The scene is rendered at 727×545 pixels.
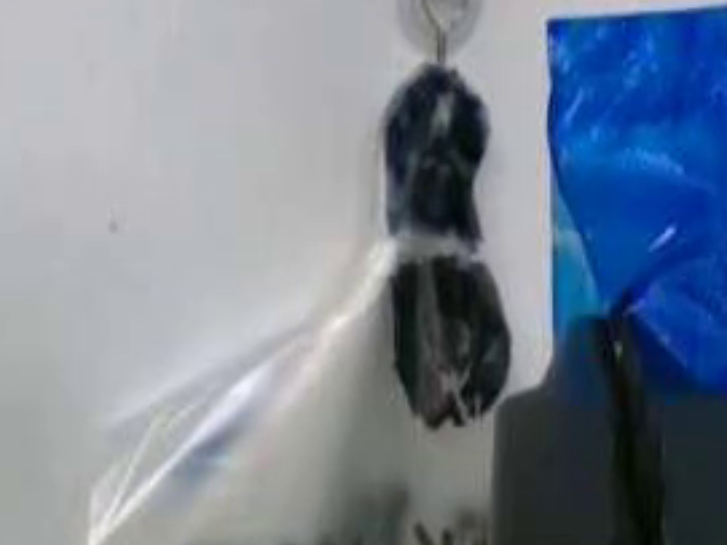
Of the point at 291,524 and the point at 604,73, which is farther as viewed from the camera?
the point at 291,524

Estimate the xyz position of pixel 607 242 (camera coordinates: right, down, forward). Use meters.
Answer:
(0.038, -0.004, 0.130)

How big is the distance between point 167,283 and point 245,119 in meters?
0.061

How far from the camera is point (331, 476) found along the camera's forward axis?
1.316ft

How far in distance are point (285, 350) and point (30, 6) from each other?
0.451ft

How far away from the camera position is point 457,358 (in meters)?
0.401

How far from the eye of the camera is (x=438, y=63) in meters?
0.394

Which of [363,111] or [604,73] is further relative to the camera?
[363,111]

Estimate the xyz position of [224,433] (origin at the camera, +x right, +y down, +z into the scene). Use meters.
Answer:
(-0.058, 0.053, 0.390)

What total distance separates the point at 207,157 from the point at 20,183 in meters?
0.068

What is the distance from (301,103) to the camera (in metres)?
0.382

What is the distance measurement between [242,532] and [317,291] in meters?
0.086

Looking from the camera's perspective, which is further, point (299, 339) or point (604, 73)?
point (299, 339)

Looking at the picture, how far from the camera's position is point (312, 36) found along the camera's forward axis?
377 mm

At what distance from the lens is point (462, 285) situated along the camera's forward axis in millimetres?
400

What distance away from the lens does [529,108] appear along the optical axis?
16.43 inches

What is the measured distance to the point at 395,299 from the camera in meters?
0.396

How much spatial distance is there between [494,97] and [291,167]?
9.8cm

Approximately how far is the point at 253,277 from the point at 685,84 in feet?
0.927

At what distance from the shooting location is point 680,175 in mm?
129

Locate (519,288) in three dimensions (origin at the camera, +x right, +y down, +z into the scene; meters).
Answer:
(0.080, 0.006, 0.440)
